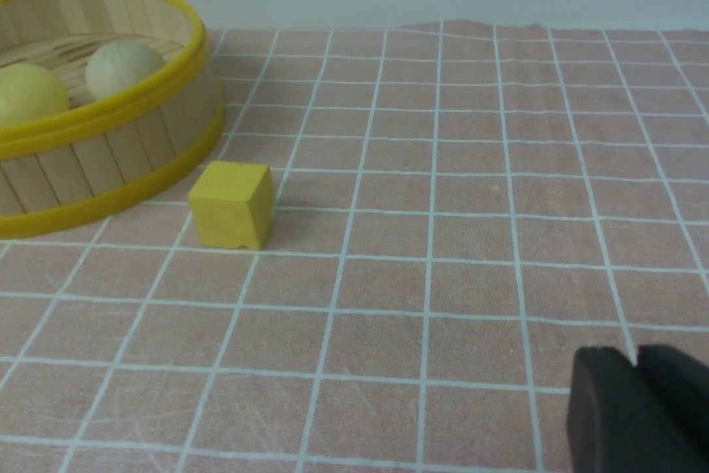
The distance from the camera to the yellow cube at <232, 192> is 319 mm.
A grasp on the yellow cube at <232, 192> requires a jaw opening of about 47 mm.
